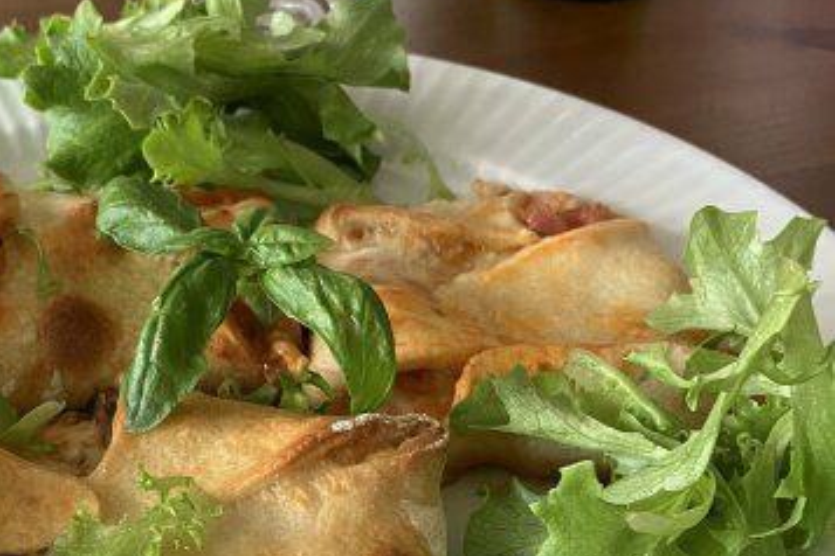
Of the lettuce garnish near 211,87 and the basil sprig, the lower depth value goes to the basil sprig.
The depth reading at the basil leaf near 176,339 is 18.6 in.
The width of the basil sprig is 2.7 in.
